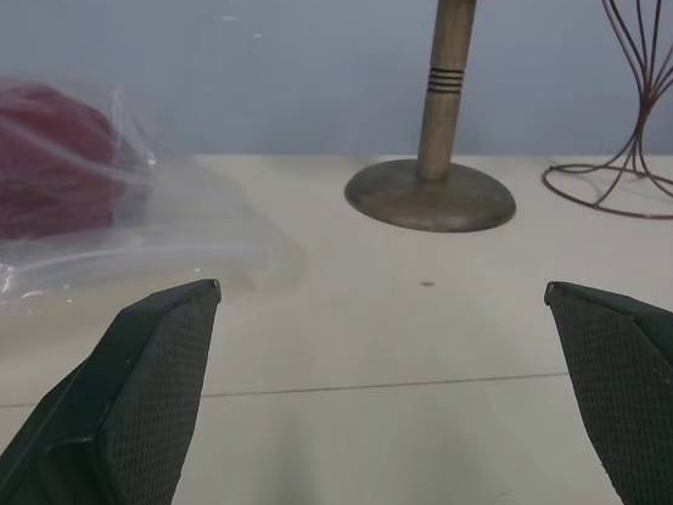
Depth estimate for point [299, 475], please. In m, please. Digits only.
0.191
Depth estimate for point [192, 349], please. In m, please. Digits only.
0.087
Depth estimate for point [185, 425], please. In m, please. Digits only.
0.081
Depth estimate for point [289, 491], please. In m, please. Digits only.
0.184
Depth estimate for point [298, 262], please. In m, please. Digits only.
0.344
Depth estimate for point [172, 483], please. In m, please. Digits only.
0.074
